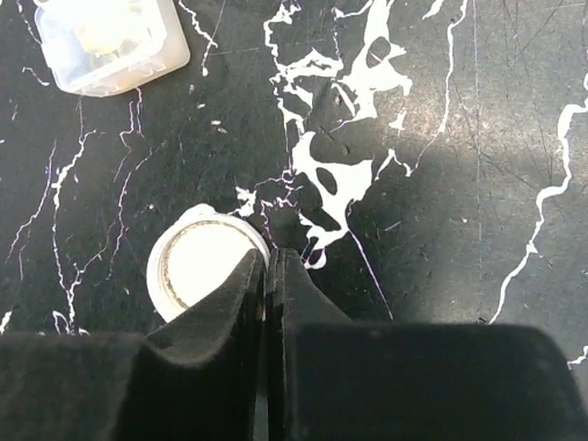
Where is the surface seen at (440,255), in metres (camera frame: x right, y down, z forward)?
(0.045, 0.011, 0.142)

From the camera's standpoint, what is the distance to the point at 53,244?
0.176 m

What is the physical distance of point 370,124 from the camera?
143 millimetres

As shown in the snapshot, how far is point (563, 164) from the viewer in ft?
0.430

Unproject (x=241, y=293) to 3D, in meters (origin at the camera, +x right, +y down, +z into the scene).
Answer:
(-0.012, 0.016, 0.102)

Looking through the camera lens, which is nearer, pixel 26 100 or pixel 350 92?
pixel 350 92

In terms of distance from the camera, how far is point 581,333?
13.5 centimetres

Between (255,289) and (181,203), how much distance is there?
0.189 ft

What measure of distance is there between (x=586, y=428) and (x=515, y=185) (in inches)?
4.59

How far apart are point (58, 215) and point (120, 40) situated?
75 mm

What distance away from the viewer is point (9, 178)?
17.7 centimetres

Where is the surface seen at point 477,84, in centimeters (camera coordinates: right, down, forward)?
(5.5, -4.1, 13.4)

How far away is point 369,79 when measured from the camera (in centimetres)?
14.1

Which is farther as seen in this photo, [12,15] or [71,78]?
[12,15]

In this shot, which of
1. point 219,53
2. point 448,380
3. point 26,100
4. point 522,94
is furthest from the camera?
point 26,100

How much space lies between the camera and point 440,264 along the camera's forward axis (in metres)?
0.142

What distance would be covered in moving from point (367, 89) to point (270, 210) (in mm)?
50

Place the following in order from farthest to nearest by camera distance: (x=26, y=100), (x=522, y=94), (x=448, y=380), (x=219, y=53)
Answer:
(x=26, y=100)
(x=219, y=53)
(x=522, y=94)
(x=448, y=380)

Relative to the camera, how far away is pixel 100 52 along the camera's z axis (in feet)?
0.450

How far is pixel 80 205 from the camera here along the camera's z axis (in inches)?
6.73

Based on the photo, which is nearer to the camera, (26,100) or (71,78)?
(71,78)

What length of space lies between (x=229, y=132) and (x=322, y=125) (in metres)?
0.032
